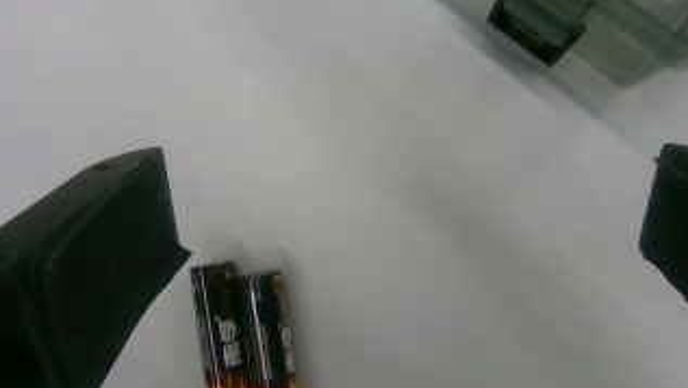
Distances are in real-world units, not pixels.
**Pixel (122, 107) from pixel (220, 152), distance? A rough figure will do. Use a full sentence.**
Pixel (122, 107) and pixel (220, 152) sit about 40 millimeters from each other.

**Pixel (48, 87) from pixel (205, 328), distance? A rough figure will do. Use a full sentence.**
Pixel (48, 87) and pixel (205, 328) sit about 106 millimeters from each other.

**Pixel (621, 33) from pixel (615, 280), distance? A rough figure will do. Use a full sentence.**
Pixel (621, 33) and pixel (615, 280) sit about 77 millimeters from each other.

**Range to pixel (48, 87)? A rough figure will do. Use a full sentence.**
Seen from the camera, pixel (48, 87) lies at a depth of 176 millimeters.

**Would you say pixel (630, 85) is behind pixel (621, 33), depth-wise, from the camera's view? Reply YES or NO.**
YES

